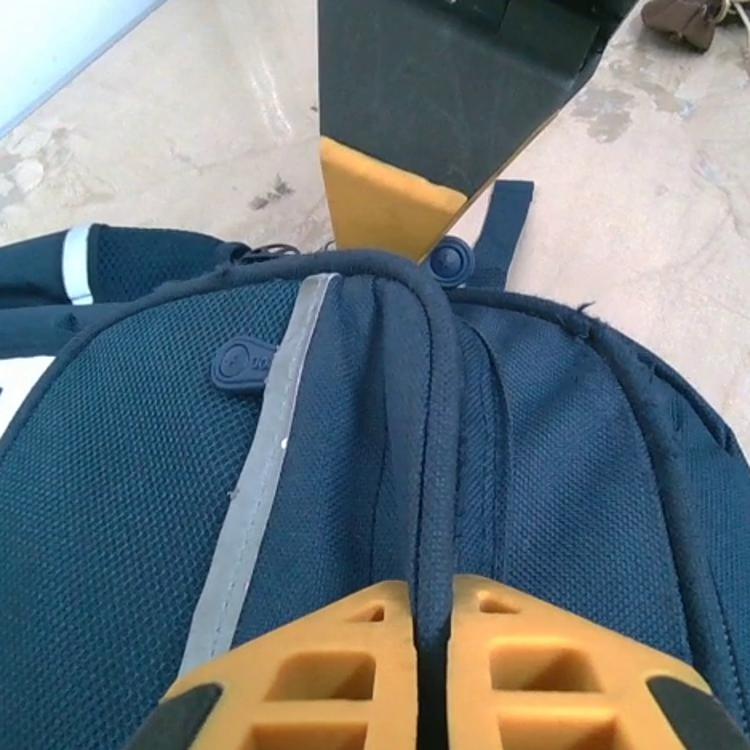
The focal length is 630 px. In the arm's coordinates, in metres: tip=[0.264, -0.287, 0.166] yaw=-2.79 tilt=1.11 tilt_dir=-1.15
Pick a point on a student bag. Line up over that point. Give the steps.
Student bag: at (128, 528)
Spot straight below the gripper: (429, 605)
Error right in the image ≈ -0.064 m
Error up in the image ≈ 0.022 m
Image right, in the arm's axes = (cos(yaw), sin(yaw)) = (cos(-2.79), sin(-2.79)) = (-0.939, -0.344)
Image up, in the arm's axes = (-sin(yaw), cos(yaw)) = (0.344, -0.939)
Move = error right * image right + error up * image up = -0.064 * (-0.939, -0.344) + 0.022 * (0.344, -0.939) = (0.068, 0.001) m
Target = tip + move = (0.264, -0.287) + (0.068, 0.001) = (0.332, -0.286) m
Length of the move = sqrt(0.068^2 + 0.001^2) = 0.068 m
Lined up before the move (within 0.02 m)? 0.068 >= 0.02, so no
